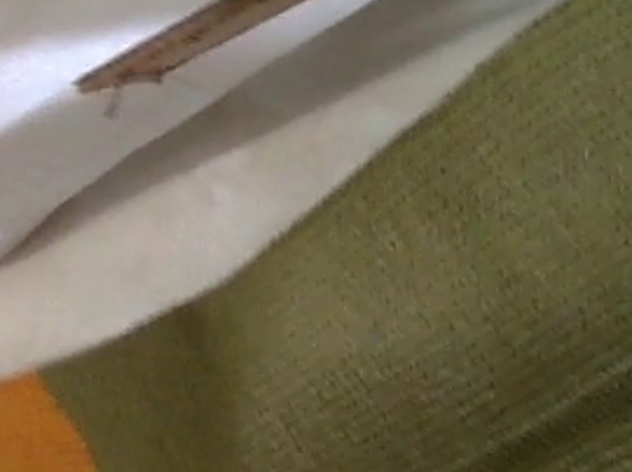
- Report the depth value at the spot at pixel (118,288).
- 0.165 m.
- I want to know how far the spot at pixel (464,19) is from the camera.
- 0.144 m.
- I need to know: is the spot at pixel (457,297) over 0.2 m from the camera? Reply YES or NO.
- NO.
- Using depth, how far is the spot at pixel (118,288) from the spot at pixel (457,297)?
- 0.064 m.
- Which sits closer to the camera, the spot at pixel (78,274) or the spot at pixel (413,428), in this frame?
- The spot at pixel (413,428).
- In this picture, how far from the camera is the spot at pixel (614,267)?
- 0.126 m.
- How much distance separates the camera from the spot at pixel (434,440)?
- 0.134 m.
